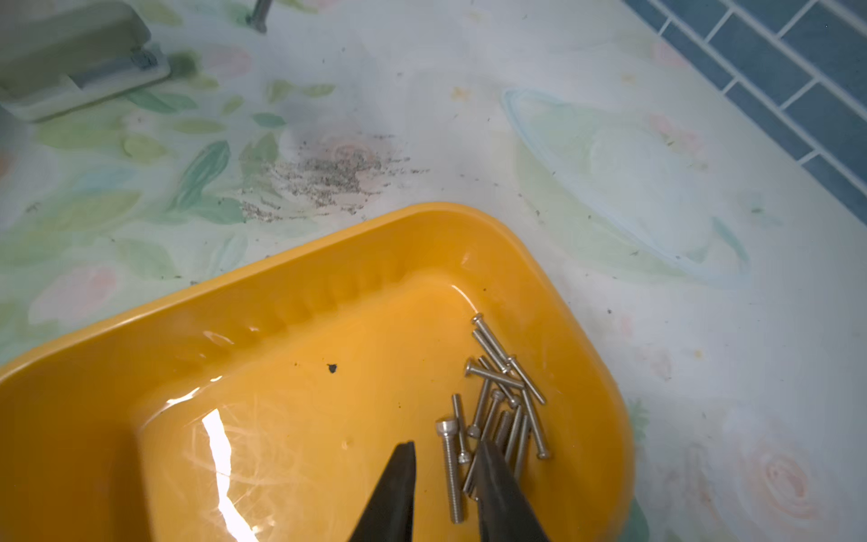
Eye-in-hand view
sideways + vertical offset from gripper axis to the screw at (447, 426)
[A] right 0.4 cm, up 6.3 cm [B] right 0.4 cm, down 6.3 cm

B

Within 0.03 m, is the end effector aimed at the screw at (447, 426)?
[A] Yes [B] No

B

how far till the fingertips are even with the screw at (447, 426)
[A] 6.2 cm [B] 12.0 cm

A

